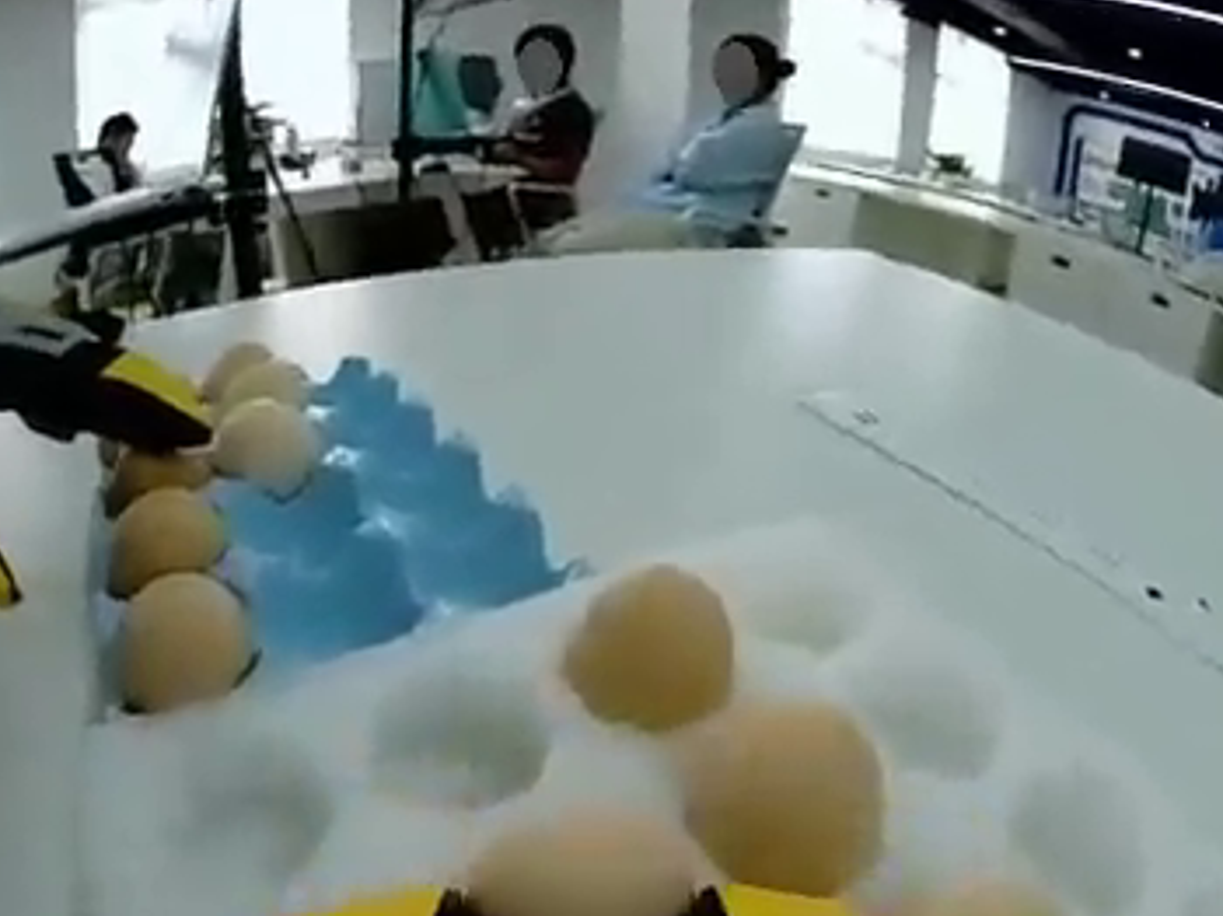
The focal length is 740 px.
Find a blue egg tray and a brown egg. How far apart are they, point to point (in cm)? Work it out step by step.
Blue egg tray: pixel (400, 540), depth ≈ 22.2 cm
Brown egg: pixel (648, 662), depth ≈ 16.7 cm
Difference across the image ≈ 7.7 cm
Depth difference = 22.2 - 16.7 = 5.5 cm
Straight-line distance = sqrt(difference across the image^2 + depth difference^2) = sqrt(7.7^2 + 5.5^2) = 9.5 cm
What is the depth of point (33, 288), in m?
3.082
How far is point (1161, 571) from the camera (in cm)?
28.8
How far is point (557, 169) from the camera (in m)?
2.274
